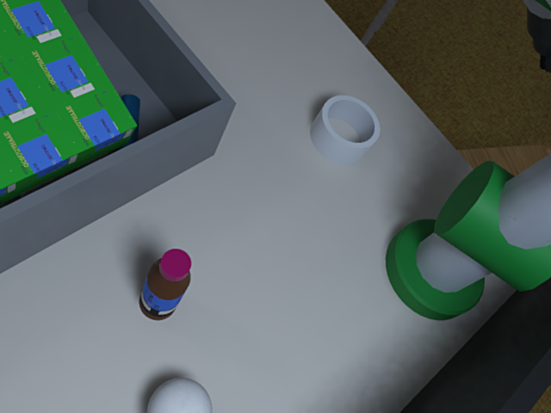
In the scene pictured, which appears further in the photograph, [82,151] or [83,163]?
[83,163]

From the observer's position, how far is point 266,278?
0.71m

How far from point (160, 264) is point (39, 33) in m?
0.28

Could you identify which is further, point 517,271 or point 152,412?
point 517,271

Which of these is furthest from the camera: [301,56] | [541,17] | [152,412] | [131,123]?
[301,56]

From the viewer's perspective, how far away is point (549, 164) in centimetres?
54.3

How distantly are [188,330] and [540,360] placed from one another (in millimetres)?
372

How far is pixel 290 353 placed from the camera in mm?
679

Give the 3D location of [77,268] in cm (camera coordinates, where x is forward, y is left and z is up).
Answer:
(64.3, 22.8, -7.1)

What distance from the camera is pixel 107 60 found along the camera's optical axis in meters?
0.78

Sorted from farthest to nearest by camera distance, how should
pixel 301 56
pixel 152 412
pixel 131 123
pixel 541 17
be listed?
pixel 301 56
pixel 541 17
pixel 131 123
pixel 152 412

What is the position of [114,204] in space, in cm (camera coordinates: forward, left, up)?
(67.4, 19.4, 0.3)

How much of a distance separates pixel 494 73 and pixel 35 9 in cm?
241.4

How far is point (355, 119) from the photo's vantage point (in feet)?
2.83

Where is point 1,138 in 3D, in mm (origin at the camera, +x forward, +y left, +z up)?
(550, 271, 67)

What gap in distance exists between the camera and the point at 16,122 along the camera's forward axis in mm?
560

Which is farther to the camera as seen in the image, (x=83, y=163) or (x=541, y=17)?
(x=541, y=17)

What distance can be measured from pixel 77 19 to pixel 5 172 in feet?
1.14

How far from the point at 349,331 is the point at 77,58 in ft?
1.52

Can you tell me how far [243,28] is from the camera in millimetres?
900

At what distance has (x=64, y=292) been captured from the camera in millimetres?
626

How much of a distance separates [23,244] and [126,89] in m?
0.28

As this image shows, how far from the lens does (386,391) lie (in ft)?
2.28
